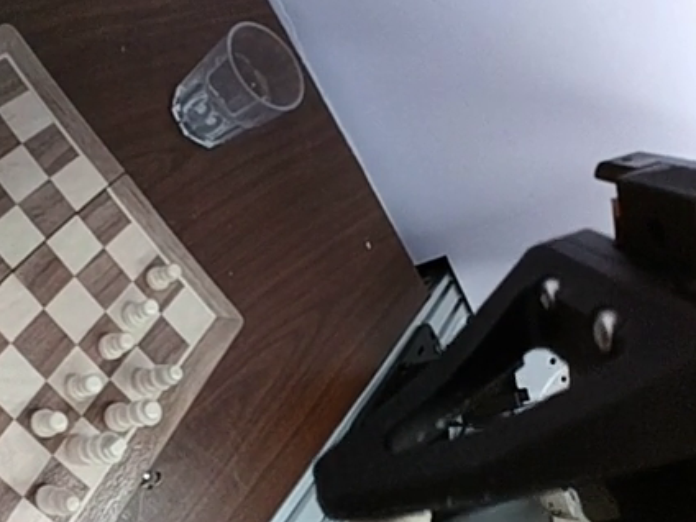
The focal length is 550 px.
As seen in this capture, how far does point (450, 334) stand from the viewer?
698 millimetres

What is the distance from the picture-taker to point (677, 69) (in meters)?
0.503

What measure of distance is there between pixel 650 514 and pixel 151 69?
47.3cm

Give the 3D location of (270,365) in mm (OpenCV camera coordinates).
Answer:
(-65, 86, 452)

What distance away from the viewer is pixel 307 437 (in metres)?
0.457

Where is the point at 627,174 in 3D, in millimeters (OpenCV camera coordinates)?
(64, -20, 115)

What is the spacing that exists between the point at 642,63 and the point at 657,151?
0.337ft

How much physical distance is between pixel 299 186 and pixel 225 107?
0.153 m

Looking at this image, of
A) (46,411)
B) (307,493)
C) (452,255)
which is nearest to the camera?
(46,411)

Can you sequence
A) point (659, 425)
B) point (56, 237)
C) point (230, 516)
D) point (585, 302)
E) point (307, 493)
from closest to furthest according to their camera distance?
point (659, 425) < point (585, 302) < point (56, 237) < point (230, 516) < point (307, 493)

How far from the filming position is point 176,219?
0.422 metres

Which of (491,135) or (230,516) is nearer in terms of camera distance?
(230,516)

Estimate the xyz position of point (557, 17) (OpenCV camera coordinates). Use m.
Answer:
(0.227, -0.270, 0.539)

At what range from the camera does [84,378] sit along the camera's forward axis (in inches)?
10.87

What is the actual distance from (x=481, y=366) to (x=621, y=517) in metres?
0.046

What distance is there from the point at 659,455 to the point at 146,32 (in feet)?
1.637

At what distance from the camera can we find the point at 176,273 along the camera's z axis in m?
0.351

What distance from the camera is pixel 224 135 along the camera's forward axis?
45.6 cm

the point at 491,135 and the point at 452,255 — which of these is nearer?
the point at 491,135

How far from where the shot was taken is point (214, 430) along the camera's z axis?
15.26 inches

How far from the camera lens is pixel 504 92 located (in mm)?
604

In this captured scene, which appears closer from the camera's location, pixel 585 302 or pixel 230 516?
pixel 585 302

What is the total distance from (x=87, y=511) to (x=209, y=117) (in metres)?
0.307
